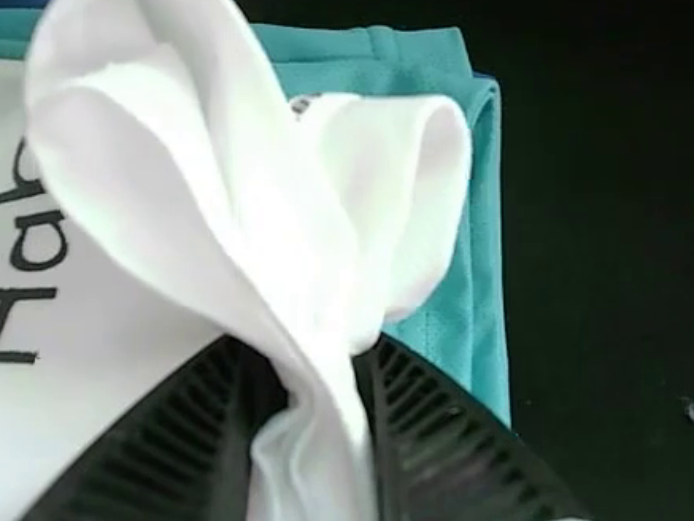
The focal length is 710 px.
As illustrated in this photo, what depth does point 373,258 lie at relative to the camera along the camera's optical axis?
0.12 metres

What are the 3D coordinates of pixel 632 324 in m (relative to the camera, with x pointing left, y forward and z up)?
(-0.096, 0.241, -0.022)

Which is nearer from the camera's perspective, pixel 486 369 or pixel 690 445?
pixel 486 369

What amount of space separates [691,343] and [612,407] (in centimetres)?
4.0

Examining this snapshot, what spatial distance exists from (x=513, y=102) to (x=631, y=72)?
0.05 metres

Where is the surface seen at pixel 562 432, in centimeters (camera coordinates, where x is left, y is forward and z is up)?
(-6.8, 22.7, -5.4)

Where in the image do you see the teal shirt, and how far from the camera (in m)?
(443,72), 0.185 m

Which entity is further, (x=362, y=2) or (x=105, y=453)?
(x=362, y=2)

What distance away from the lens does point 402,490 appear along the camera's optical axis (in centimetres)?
9.0

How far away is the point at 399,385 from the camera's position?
0.11 meters

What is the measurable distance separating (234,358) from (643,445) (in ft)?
0.56

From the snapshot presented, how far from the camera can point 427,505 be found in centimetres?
8.8

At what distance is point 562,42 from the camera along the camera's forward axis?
0.830ft

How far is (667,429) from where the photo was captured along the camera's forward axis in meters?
0.24

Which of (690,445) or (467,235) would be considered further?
(690,445)

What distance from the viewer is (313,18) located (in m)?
0.22

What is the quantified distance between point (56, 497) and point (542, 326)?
0.17m

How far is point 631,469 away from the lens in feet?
0.76
